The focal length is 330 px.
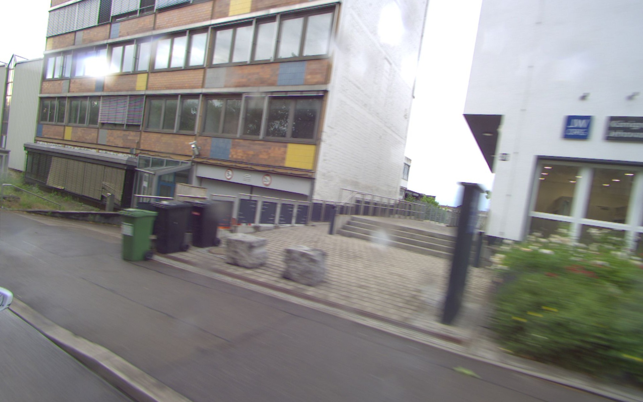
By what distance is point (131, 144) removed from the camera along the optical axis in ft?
65.0

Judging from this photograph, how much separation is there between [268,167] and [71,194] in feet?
55.7

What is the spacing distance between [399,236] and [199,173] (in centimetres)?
1095

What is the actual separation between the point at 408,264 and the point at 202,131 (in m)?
12.9

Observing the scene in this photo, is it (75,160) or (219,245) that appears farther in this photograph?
(75,160)

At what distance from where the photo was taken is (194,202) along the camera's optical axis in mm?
8073

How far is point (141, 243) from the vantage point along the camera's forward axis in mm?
6202

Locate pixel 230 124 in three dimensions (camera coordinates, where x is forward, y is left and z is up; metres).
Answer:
(18.59, 5.19, 4.65)

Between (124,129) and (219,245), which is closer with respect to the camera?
(219,245)

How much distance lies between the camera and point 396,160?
2058cm

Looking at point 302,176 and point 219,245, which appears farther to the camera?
point 302,176

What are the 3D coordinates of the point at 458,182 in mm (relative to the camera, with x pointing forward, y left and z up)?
(4329, -1780, 354)

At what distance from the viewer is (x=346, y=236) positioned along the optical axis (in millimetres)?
11276

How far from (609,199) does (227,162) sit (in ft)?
60.1

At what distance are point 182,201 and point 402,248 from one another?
647cm

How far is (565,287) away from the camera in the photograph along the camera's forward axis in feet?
13.6

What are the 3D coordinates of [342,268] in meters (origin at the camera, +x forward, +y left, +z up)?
(6.99, -0.41, -1.20)

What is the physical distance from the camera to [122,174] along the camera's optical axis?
63.1 feet

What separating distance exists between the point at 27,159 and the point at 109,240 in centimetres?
2598

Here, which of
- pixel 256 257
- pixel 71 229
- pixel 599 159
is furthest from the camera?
pixel 71 229

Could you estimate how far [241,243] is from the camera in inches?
255

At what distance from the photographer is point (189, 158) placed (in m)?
17.0

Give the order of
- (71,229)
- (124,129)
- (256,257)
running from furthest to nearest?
(124,129) → (71,229) → (256,257)
